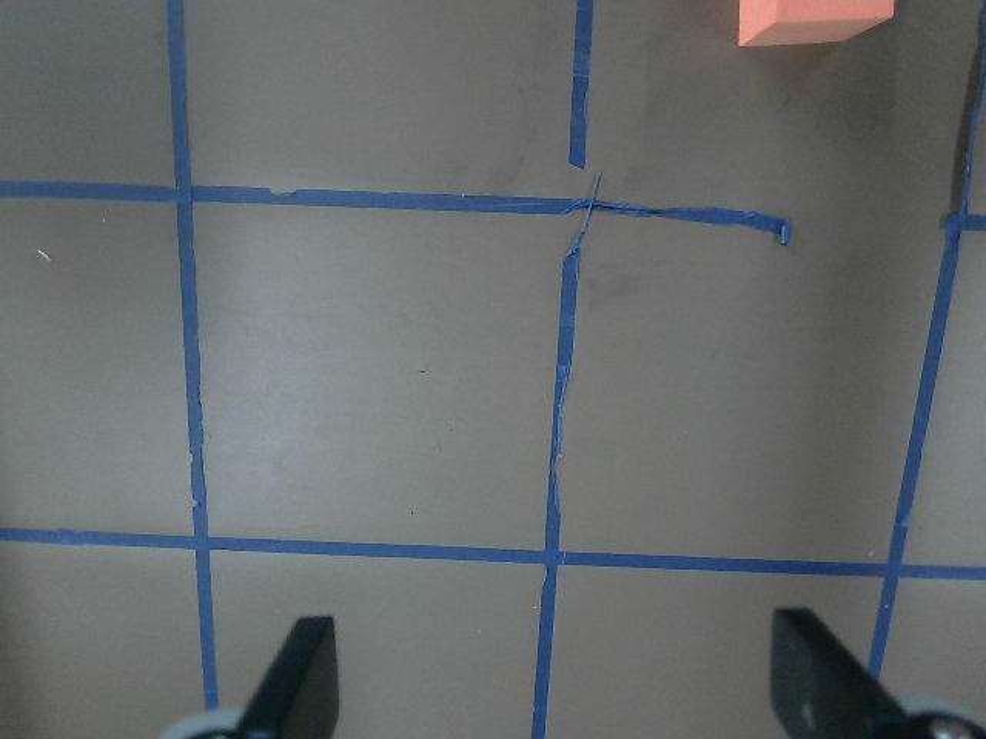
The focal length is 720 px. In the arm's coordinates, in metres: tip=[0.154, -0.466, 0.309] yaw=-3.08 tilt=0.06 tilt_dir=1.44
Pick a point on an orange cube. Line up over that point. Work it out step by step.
Orange cube: pixel (768, 30)
Going straight down, the gripper lands at: (522, 383)
Error right in the image: about 0.136 m
Error up in the image: about 0.201 m
Image right, in the arm's axes = (cos(yaw), sin(yaw)) = (cos(-3.08), sin(-3.08)) = (-0.998, -0.062)
Image up, in the arm's axes = (-sin(yaw), cos(yaw)) = (0.062, -0.998)
Move = error right * image right + error up * image up = 0.136 * (-0.998, -0.062) + 0.201 * (0.062, -0.998) = (-0.123, -0.209) m
New position = tip + move = (0.154, -0.466) + (-0.123, -0.209) = (0.031, -0.675) m
Length of the move = sqrt((-0.123)^2 + (-0.209)^2) = 0.243 m
Already lined up (within 0.02 m)? 0.243 >= 0.02, so no
